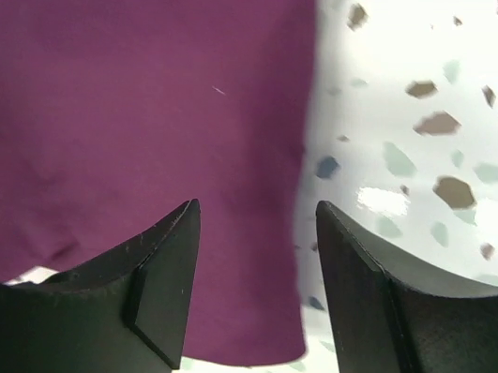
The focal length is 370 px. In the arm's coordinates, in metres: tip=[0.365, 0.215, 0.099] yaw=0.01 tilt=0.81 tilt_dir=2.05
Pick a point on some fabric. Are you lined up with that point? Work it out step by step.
Fabric: pixel (135, 67)
Where the gripper would land, going straight down: (320, 172)
Gap right in the image ≈ -0.107 m
Gap up in the image ≈ 0.063 m
Image right, in the arm's axes = (cos(yaw), sin(yaw)) = (cos(0.01), sin(0.01)) = (1.000, 0.010)
Image up, in the arm's axes = (-sin(yaw), cos(yaw)) = (-0.010, 1.000)
Move = gap right × image right + gap up × image up = -0.107 × (1.000, 0.010) + 0.063 × (-0.010, 1.000) = (-0.108, 0.062) m
Target = tip + move = (0.365, 0.215) + (-0.108, 0.062) = (0.257, 0.277) m
Length of the move = √((-0.108)² + 0.062²) = 0.125 m
Lined up (within 0.02 m)? 0.125 ≥ 0.02, so no
